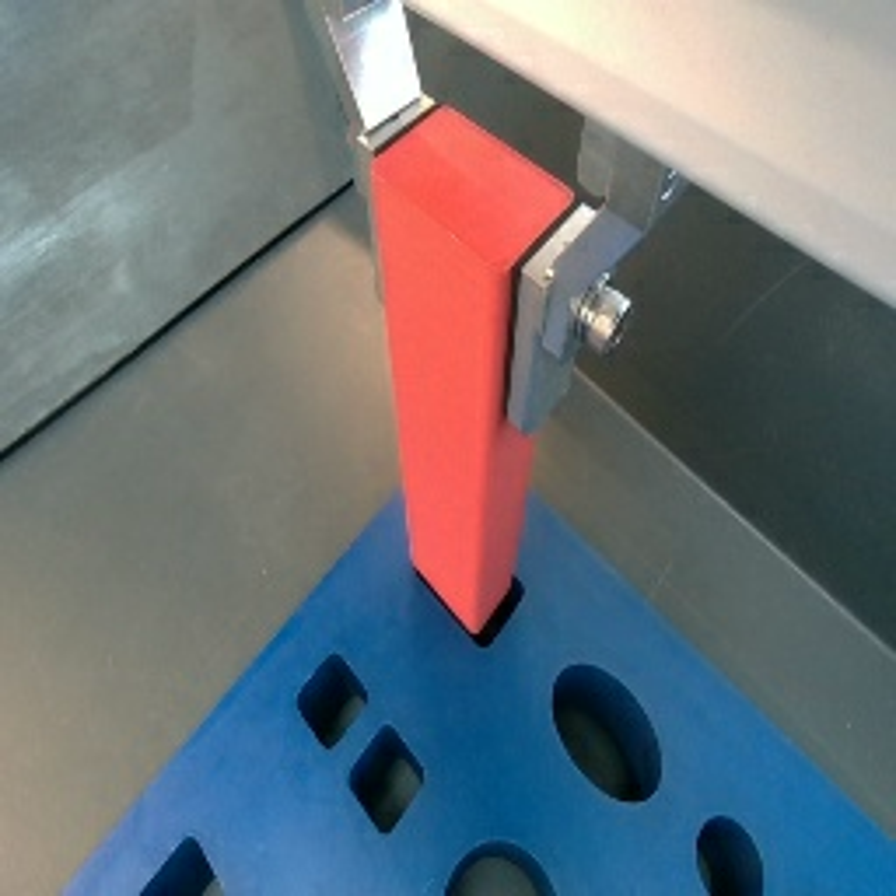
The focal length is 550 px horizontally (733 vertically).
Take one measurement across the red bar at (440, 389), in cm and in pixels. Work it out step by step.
Real size ≈ 14.2 cm
Edge pixels: (414, 565), (480, 129)
Apparent size = √((480 - 414)² + (565 - 129)²) = 441 px
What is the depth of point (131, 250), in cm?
37.1
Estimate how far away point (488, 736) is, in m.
0.211
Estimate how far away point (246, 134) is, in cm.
40.5
